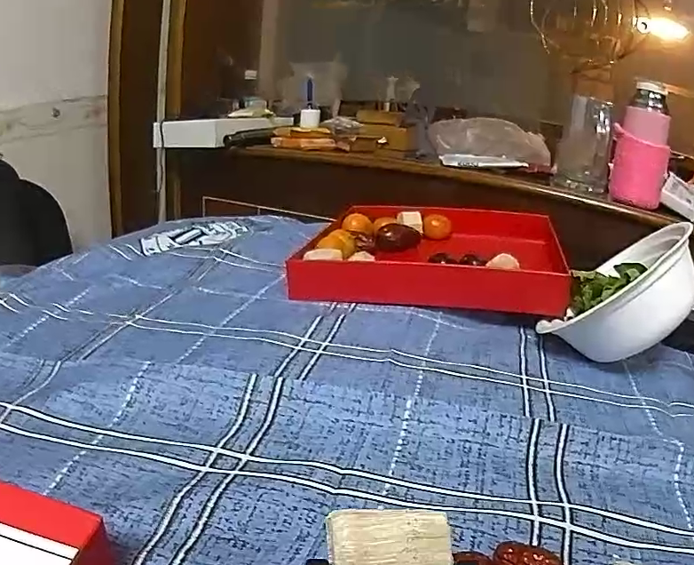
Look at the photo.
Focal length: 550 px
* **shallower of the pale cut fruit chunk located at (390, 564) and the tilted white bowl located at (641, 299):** The pale cut fruit chunk
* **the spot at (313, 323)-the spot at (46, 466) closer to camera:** The spot at (46, 466)
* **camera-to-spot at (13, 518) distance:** 18.1 cm
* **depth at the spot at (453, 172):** 81.5 cm
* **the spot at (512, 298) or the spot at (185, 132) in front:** The spot at (512, 298)
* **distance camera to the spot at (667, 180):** 75.5 cm
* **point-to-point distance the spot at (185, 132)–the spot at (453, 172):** 57.3 cm
